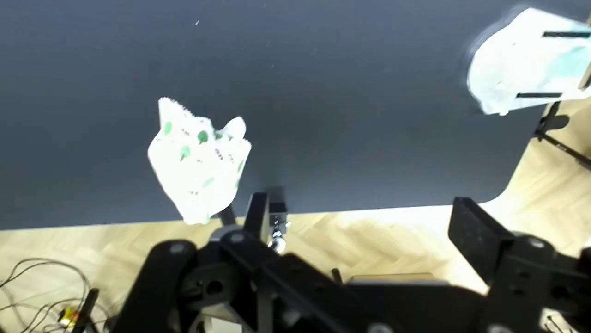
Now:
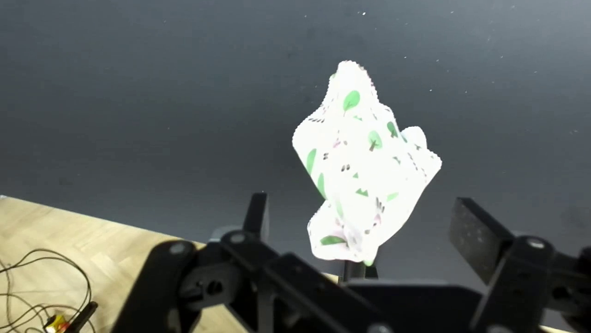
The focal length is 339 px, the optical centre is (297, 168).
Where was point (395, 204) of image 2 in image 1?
[214, 186]
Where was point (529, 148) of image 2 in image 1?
[362, 86]
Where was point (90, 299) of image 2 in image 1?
[90, 287]
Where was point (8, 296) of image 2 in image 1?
[14, 306]
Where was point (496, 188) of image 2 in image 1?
[349, 121]
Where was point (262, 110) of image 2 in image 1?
[150, 112]
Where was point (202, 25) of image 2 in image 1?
[71, 60]
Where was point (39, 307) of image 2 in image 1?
[46, 306]
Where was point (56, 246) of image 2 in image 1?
[38, 252]
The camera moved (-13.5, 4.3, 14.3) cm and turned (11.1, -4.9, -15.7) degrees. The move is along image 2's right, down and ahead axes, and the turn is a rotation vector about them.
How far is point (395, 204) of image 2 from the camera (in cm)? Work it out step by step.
Same point in image 1: (214, 186)
Lens distortion: small
Without the rotation = (214, 186) rotated by (-11.1, 4.9, 15.7) degrees = (232, 232)
Disparity in x = 232 − 395 = -163 px
Pixels from centre = 232 − 297 = -65 px
Depth = (focal length × move right − pixels from centre × move ahead) / disparity = (339 × (-13.5) − (-65) × 14.3) / (-163) = (-4576.5 − (-929.5)) / (-163) = -3647 / (-163) = 22.4 cm
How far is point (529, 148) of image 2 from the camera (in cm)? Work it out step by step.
Same point in image 1: (362, 86)
Lens distortion: small
Without the rotation = (362, 86) rotated by (-11.1, 4.9, 15.7) degrees = (402, 176)
Disparity in x = 402 − 529 = -127 px
Pixels from centre = 402 − 297 = 105 px
Depth = (focal length × move right − pixels from centre × move ahead) / disparity = (339 × (-13.5) − 105 × 14.3) / (-127) = (-4576.5 − 1501.5) / (-127) = -6078 / (-127) = 47.9 cm
